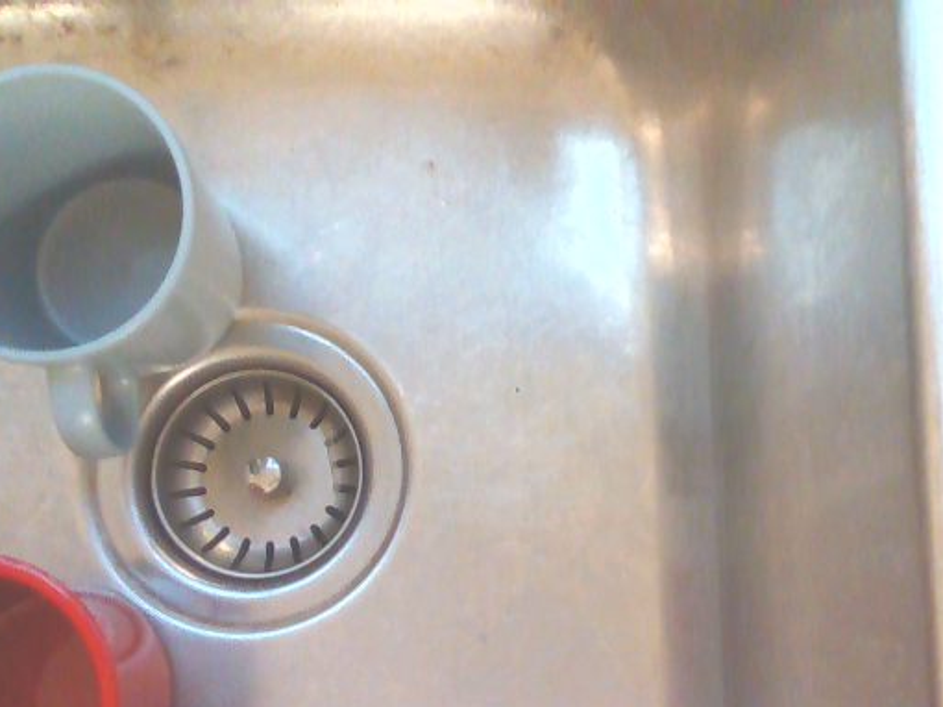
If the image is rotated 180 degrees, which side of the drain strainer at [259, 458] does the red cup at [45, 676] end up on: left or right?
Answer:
Right
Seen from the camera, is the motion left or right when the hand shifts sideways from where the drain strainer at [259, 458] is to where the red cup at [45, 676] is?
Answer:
Left
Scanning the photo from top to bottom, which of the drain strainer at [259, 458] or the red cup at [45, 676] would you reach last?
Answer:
The red cup
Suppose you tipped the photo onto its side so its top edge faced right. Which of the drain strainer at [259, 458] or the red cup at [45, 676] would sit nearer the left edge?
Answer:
The red cup
